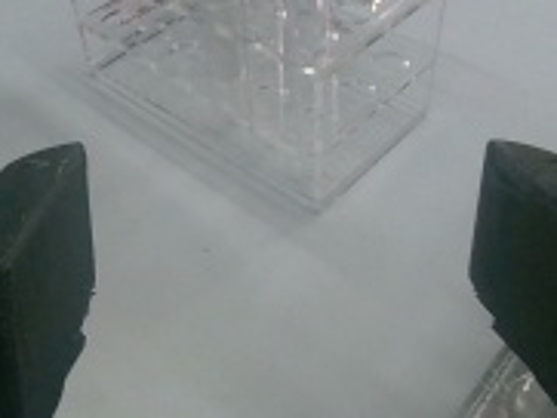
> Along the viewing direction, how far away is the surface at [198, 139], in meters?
Roughly 0.311 m from the viewpoint.
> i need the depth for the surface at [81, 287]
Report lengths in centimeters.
9.2 cm, roughly.
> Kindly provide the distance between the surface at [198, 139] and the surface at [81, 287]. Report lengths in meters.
0.224 m
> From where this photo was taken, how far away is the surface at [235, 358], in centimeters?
23.4 cm, roughly.
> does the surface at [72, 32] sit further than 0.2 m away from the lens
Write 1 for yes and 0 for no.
1
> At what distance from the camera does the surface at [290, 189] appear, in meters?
About 0.289 m.
